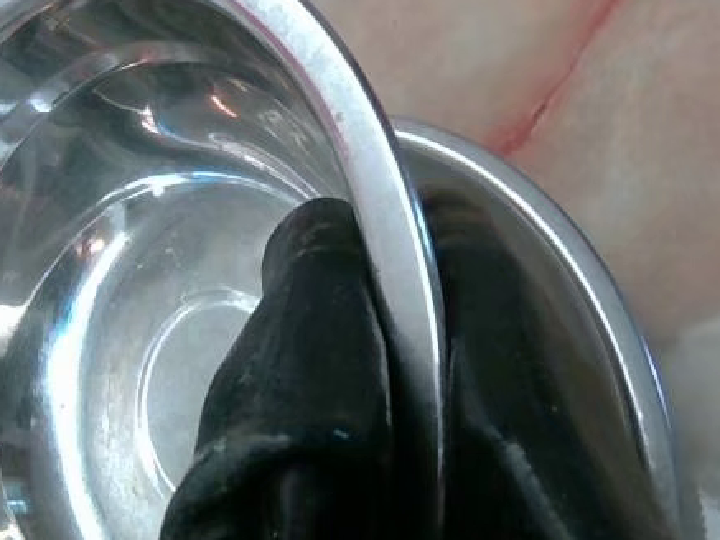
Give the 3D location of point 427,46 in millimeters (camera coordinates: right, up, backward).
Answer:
(21, 69, -204)

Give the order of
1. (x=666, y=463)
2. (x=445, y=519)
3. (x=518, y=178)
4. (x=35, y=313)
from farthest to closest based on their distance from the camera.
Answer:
(x=35, y=313)
(x=518, y=178)
(x=666, y=463)
(x=445, y=519)

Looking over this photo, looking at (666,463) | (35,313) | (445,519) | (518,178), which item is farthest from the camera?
(35,313)

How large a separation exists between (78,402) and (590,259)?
11.7 centimetres

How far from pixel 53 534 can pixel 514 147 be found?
14.3 cm

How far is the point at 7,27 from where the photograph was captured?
0.388ft

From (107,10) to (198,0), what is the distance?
2.9cm

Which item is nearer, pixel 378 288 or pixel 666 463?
pixel 378 288

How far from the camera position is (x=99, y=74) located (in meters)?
0.13

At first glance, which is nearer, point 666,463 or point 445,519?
point 445,519

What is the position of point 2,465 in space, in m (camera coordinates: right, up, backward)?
(-0.084, -0.046, -0.153)

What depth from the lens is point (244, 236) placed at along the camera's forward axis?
0.14m

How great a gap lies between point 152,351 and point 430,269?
9.9 centimetres

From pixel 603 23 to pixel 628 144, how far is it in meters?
0.04

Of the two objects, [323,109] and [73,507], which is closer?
[323,109]

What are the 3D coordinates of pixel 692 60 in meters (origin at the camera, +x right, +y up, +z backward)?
(0.078, 0.049, -0.154)

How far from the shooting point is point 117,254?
152 mm

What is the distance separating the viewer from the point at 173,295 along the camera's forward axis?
0.14 meters

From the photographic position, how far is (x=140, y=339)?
0.486ft

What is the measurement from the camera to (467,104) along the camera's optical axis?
0.602 feet

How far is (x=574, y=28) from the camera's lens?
17.7 cm

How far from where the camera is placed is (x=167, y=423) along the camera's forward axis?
0.465ft

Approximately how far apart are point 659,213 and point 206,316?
0.10m
